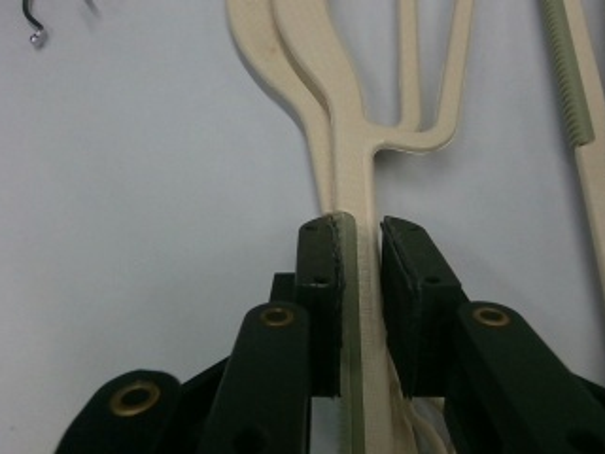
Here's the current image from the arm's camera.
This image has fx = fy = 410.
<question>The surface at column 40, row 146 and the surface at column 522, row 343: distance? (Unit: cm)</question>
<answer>I'd say 15.1 cm.</answer>
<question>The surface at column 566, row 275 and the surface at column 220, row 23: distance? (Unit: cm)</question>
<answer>I'd say 14.0 cm.</answer>
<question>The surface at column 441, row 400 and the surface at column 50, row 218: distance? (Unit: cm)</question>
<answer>I'd say 12.1 cm.</answer>
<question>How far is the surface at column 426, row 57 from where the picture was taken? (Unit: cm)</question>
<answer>That's 12.7 cm.</answer>
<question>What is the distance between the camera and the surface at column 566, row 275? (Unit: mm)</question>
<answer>Approximately 105 mm.</answer>
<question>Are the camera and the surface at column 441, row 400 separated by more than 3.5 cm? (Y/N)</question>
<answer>Y</answer>
